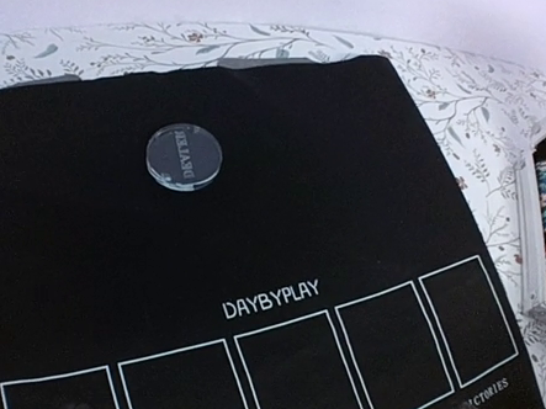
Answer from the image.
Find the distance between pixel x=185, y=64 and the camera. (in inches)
approx. 15.2in
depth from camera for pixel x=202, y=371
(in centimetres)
approx. 24.6cm
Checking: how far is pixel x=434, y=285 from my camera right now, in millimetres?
approx. 322mm
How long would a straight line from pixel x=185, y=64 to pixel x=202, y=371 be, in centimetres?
approx. 28.0cm
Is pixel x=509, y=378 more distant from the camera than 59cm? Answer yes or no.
no
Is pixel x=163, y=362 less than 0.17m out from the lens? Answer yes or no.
no
